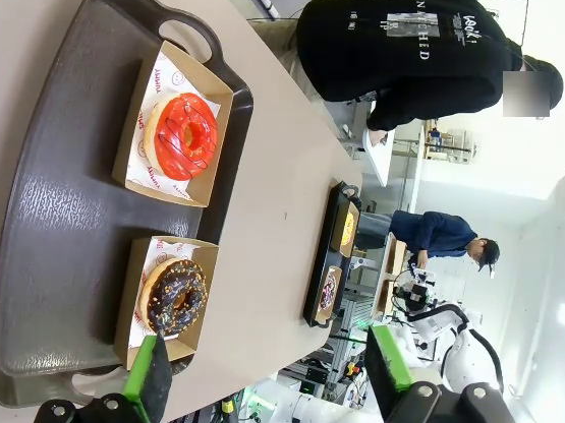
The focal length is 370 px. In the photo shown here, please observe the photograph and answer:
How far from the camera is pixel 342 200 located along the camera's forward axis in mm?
996

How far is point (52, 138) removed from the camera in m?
0.264

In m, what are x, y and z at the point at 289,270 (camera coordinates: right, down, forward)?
(0.016, 0.131, 0.805)

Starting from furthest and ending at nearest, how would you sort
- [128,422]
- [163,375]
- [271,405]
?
[271,405], [163,375], [128,422]

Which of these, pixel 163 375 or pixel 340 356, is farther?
pixel 340 356

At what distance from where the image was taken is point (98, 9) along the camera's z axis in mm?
271

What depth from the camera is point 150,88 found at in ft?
1.123

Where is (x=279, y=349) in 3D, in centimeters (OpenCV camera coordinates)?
(-0.6, 32.6, 83.2)

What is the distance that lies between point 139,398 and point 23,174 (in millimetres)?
241

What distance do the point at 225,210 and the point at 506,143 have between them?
5.037m

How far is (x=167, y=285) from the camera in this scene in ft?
1.250

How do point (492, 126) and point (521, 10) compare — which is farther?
point (492, 126)

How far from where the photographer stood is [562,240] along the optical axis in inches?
136.54

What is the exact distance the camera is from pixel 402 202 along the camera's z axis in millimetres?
4187

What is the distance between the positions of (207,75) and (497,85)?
81.2cm

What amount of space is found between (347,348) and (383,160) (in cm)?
153.3

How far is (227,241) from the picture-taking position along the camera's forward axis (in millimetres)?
555

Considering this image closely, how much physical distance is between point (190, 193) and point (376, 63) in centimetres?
70.6

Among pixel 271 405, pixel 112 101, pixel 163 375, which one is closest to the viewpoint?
pixel 163 375

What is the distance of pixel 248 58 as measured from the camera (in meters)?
0.526

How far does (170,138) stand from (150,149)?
0.025 m

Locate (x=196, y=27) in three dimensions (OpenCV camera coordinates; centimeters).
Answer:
(-9.1, -19.9, 35.8)

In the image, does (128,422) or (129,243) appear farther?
(129,243)
